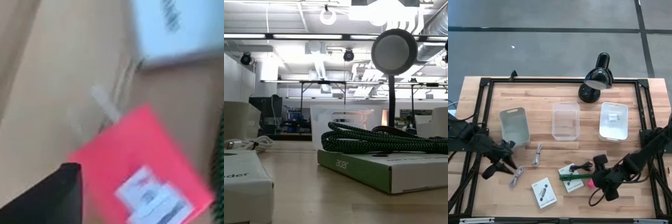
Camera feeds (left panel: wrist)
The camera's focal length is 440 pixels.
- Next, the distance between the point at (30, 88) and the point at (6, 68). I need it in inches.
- 0.5 in.
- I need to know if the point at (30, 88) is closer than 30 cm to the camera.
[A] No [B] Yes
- B
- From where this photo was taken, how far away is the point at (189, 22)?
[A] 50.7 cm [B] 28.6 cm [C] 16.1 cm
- C
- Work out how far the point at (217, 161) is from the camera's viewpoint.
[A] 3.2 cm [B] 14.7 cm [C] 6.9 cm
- B
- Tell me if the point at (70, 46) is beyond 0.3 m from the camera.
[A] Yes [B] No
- B
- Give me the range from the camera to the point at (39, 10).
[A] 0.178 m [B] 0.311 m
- A
